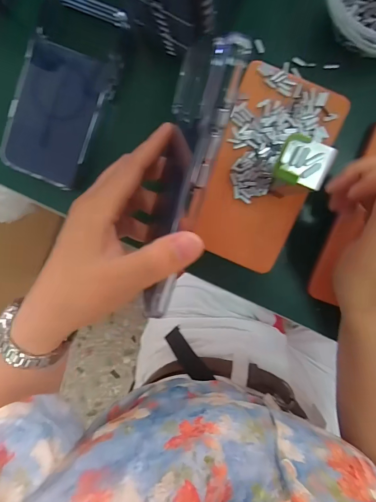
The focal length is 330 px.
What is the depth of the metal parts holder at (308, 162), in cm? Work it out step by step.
Edge pixels: (308, 137), (289, 185)
Actual span ≈ 3.0 cm
Span in the image = √((308 − 289)² + (185 − 137)²) = 52 px
Distance from the camera = focal length × actual span / span in the image = 330 × 3.0 / 52 = 19.0 cm
